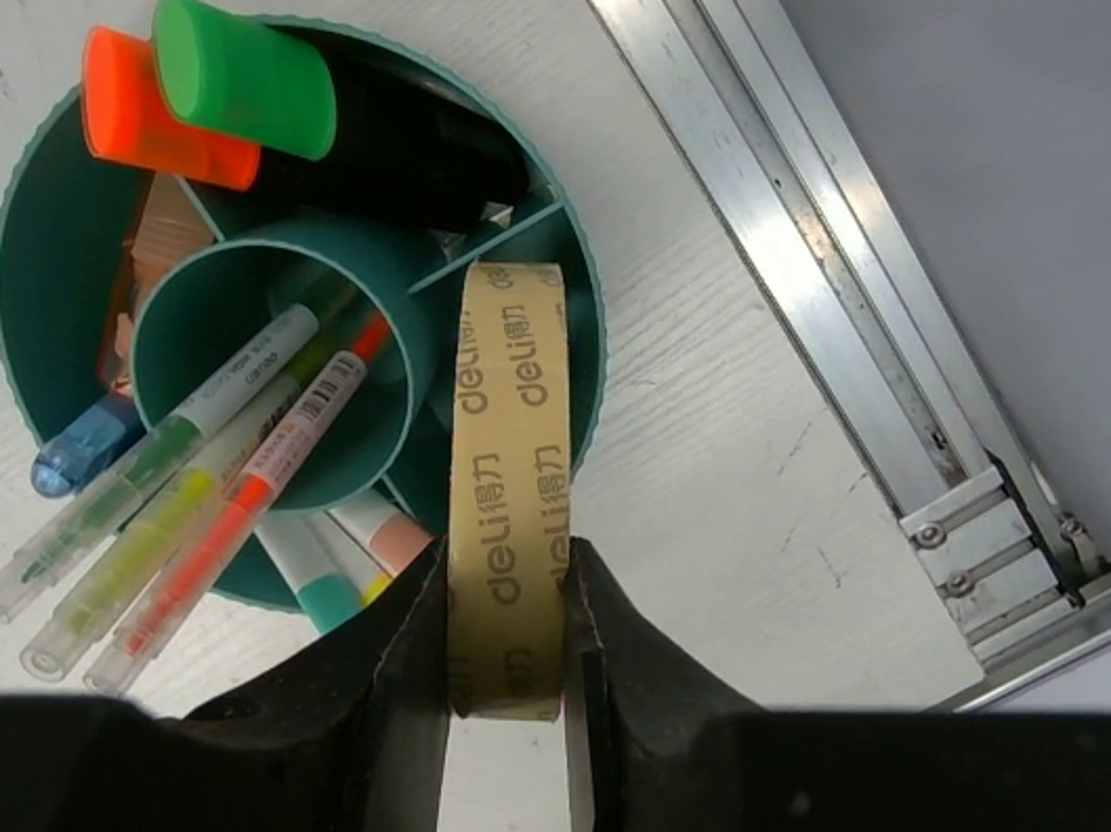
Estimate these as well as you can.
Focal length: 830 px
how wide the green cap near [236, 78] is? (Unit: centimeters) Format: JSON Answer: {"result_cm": 2.4}
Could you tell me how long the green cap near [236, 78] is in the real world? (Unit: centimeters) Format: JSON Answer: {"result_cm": 3.7}
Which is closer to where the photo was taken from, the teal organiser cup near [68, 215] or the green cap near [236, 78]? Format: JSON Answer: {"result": "green cap"}
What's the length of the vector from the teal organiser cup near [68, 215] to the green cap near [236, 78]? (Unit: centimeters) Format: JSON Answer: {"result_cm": 7.7}
